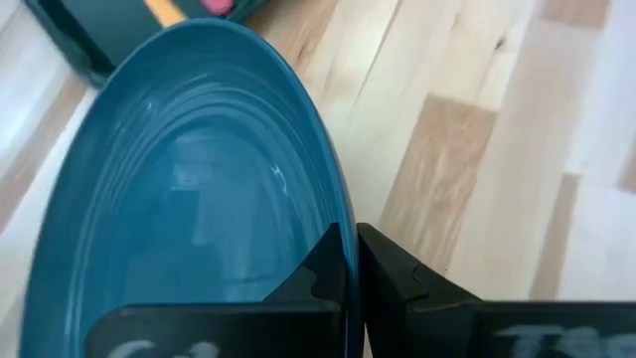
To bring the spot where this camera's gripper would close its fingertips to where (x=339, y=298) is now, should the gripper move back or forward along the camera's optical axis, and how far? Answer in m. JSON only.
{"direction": "back", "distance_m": 0.051}

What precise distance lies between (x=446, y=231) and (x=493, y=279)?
37 mm

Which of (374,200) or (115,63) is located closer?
(374,200)

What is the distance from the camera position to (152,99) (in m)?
0.182

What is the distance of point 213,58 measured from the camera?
0.153 metres

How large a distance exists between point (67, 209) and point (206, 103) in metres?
0.120

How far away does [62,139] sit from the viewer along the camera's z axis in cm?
26.5

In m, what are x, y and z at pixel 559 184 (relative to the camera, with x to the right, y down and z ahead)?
(0.144, 0.001, 0.192)

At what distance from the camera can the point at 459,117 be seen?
0.212 meters

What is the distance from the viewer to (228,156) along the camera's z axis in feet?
0.519

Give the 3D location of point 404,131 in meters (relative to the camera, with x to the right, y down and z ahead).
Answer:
(0.057, -0.034, 0.216)

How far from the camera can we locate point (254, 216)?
0.149 meters

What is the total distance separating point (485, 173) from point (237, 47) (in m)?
0.161

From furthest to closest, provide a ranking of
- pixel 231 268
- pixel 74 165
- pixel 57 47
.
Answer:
1. pixel 57 47
2. pixel 74 165
3. pixel 231 268

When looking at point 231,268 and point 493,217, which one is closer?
point 231,268

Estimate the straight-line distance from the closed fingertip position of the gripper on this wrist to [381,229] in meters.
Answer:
0.098

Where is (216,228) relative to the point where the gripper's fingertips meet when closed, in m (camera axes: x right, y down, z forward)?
(-0.062, 0.003, 0.050)

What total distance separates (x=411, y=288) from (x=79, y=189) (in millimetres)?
217

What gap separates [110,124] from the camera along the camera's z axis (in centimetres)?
19.5

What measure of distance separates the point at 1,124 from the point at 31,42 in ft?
0.275

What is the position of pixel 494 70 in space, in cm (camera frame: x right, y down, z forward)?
(11.8, -7.6, 21.6)

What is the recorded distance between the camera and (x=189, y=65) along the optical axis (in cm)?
16.3

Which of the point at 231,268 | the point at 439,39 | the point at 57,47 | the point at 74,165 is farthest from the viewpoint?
the point at 57,47

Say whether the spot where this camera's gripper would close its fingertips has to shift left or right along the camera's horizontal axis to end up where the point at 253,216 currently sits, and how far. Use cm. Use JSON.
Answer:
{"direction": "left", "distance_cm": 4.1}

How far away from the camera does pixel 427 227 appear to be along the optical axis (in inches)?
7.83

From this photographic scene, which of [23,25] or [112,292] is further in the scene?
[23,25]

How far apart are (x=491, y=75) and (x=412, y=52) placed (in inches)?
2.18
